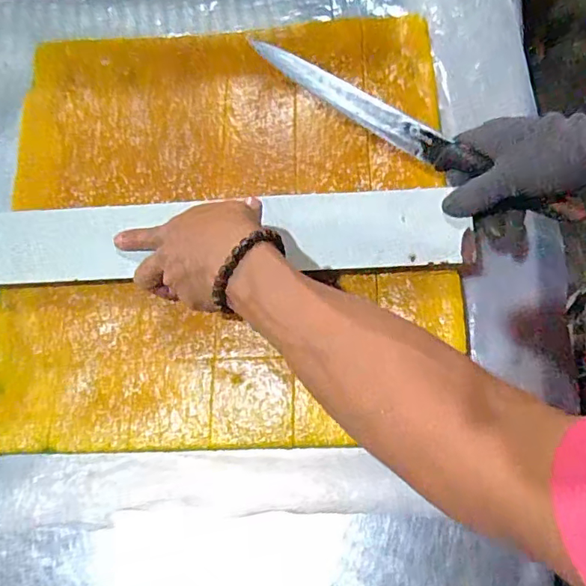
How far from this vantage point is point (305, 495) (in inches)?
17.99

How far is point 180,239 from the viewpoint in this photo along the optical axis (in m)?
0.409

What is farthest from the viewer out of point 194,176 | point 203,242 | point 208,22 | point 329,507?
point 208,22

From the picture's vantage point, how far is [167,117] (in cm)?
55.1

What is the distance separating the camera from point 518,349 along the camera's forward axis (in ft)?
1.608

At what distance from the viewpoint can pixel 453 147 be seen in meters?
0.443

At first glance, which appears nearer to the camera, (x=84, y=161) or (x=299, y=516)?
(x=299, y=516)

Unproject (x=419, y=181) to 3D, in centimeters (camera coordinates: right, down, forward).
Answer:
(12.1, -10.7, 48.8)

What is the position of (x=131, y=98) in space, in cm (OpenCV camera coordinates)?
(-17.4, -21.1, 56.3)

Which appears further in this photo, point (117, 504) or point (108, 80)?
point (108, 80)

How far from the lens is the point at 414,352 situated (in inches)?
11.10

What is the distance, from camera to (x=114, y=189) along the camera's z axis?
1.734 feet

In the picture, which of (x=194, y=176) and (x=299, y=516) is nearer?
(x=299, y=516)

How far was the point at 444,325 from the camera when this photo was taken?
447mm

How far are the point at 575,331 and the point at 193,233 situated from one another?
0.366 metres

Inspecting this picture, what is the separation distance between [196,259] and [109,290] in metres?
0.150

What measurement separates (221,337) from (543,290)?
0.314m

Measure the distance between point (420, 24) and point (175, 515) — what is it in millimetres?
548

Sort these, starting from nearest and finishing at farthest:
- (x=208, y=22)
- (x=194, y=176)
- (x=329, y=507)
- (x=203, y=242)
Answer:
(x=203, y=242) < (x=329, y=507) < (x=194, y=176) < (x=208, y=22)

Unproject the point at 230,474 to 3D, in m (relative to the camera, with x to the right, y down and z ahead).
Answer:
(-0.054, 0.158, 0.469)

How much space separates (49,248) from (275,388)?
0.808 ft

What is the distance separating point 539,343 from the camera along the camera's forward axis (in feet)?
1.608

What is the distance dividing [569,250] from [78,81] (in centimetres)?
54.2
